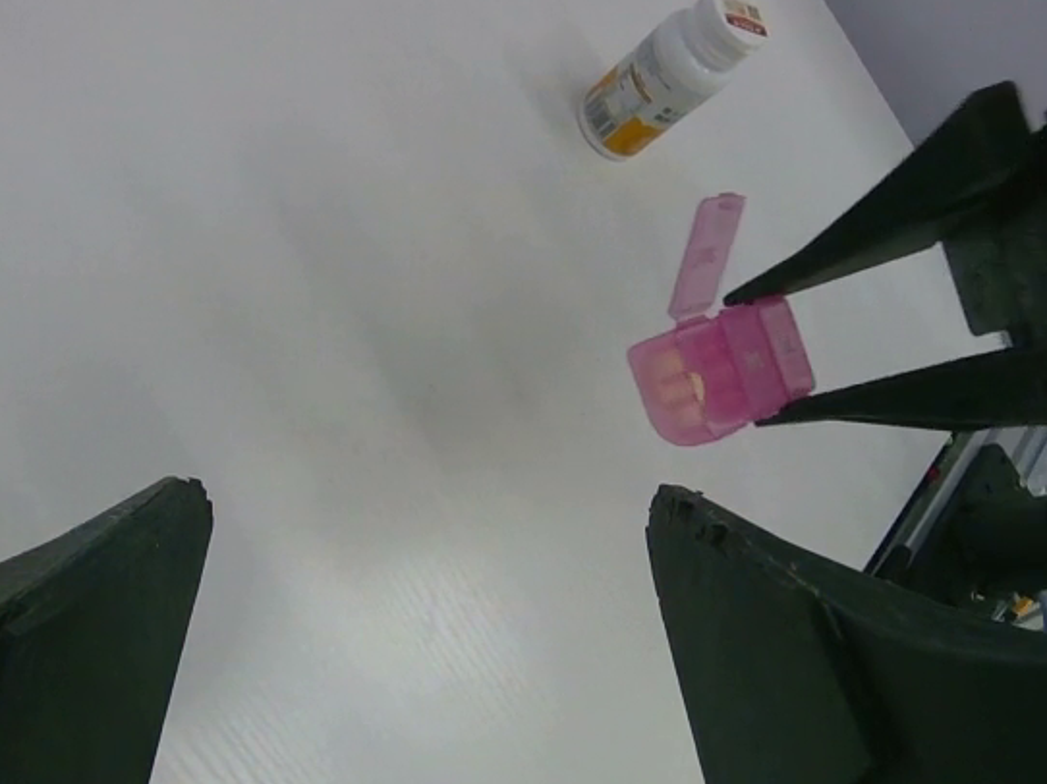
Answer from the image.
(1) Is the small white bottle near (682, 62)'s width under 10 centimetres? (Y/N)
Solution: Y
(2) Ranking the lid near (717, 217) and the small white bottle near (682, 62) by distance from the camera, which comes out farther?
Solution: the small white bottle
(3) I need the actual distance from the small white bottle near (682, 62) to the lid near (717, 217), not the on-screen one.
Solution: 0.221 metres
